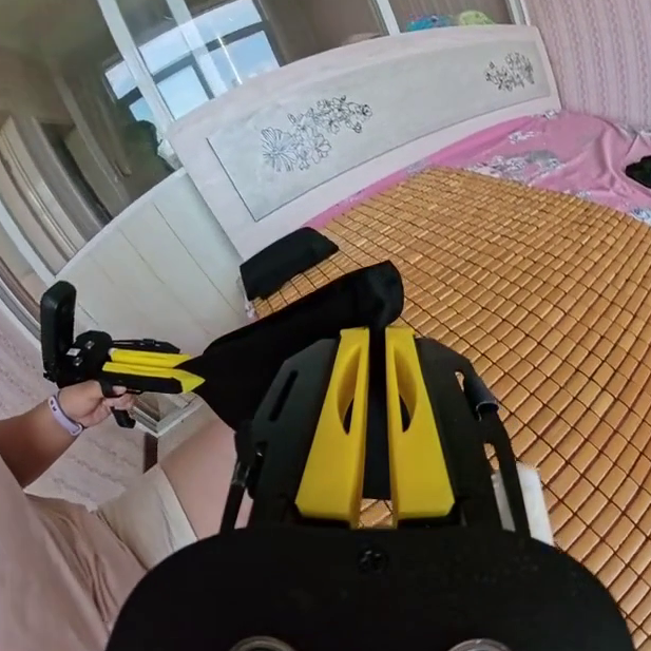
[request] Which is closer to where the photo was taken from, the spot at x=489, y=108 or the spot at x=243, y=154? Tell me briefly.
[reply] I'd say the spot at x=243, y=154.
[request] Which is closer to where the photo was taken from, the spot at x=249, y=174 or the spot at x=574, y=377? Tell me briefly.
[reply] I'd say the spot at x=574, y=377.
[request] Which is closer to where the photo was taken from, the spot at x=460, y=219 or the spot at x=153, y=285? Tell me briefly.
[reply] I'd say the spot at x=460, y=219.
[request] Give me the range from the camera to the spot at x=318, y=444. In mm, please. Tell me briefly.
[reply] Depth: 72 millimeters.
[request] Q: distance between the spot at x=460, y=219 and the spot at x=249, y=174 in mm? Tell me briefly.
[reply] It comes to 706 millimeters.
[request] Distance between the spot at x=489, y=108 and the spot at x=318, y=444 please
In mm, please. Tell me briefly.
[reply] approx 1653 millimeters
